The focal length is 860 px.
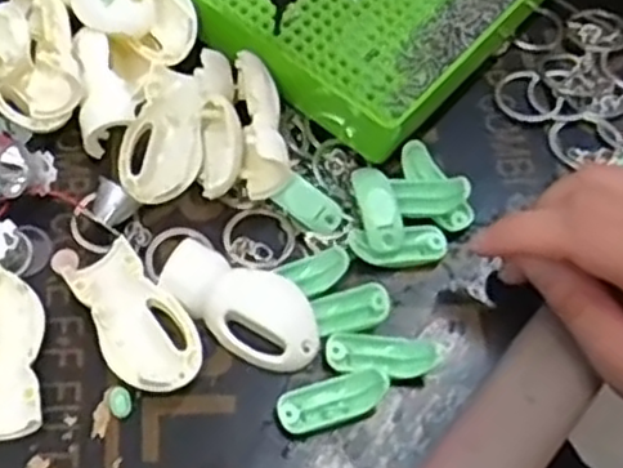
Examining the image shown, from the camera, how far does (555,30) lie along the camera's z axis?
435mm

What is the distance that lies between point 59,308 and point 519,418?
0.181 metres

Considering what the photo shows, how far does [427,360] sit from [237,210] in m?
0.099

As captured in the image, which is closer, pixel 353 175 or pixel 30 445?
pixel 30 445

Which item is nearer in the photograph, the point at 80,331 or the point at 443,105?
the point at 80,331

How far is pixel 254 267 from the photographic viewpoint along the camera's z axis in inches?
14.24

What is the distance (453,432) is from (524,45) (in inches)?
7.66

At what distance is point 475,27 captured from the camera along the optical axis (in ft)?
1.333

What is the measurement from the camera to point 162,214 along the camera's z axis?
0.370m

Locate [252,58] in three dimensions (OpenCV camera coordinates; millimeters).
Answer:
(-25, -77, 372)

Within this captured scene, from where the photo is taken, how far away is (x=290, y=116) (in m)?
0.390

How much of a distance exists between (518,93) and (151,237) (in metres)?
0.184

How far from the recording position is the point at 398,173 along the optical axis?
15.23 inches

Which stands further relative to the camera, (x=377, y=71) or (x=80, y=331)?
(x=377, y=71)

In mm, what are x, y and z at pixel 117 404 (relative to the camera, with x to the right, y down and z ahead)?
(-74, 65, 329)

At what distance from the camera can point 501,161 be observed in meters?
0.400

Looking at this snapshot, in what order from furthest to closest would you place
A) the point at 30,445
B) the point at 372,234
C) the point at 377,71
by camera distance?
the point at 377,71
the point at 372,234
the point at 30,445

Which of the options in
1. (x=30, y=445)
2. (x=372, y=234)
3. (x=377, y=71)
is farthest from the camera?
(x=377, y=71)

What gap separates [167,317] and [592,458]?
0.323m

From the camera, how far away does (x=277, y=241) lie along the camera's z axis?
36.9 cm

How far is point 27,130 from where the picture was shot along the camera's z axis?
0.368 meters

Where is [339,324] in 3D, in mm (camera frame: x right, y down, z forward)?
(10, 35, 349)

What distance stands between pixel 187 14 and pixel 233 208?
9.1 centimetres
